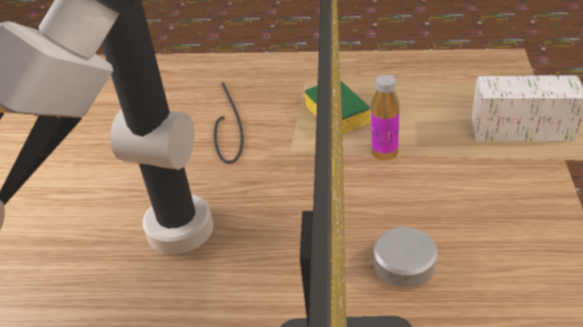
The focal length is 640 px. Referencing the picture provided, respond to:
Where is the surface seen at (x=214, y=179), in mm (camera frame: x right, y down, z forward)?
(-123, 25, 1033)

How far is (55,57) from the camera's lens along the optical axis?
0.478 meters

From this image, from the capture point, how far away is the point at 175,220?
2.942 ft

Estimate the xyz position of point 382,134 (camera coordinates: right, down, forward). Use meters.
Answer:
(0.144, -0.045, 0.999)

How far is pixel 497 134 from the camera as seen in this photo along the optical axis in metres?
1.036

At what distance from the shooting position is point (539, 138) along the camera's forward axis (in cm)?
103.1

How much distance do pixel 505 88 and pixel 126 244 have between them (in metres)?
0.633

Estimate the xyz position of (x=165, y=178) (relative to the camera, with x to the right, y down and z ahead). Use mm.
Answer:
(-165, 20, 847)

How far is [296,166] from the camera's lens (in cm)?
103.9

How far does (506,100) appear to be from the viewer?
99.0 centimetres

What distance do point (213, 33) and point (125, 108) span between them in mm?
2116

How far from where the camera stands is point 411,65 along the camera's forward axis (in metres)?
1.241

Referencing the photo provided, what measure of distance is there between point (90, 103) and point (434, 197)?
0.561 m

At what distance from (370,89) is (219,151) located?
314 mm

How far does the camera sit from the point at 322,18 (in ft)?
1.427

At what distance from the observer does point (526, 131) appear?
1.025 metres
